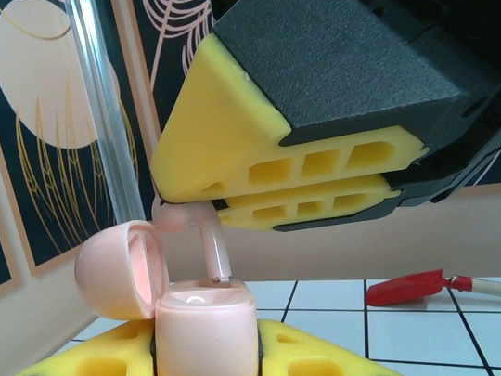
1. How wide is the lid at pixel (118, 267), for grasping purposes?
2.2 cm
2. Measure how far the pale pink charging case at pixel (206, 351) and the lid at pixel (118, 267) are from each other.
2.5 cm
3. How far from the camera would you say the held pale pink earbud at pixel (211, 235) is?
9.2 cm
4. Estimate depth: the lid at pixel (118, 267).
7.6 cm
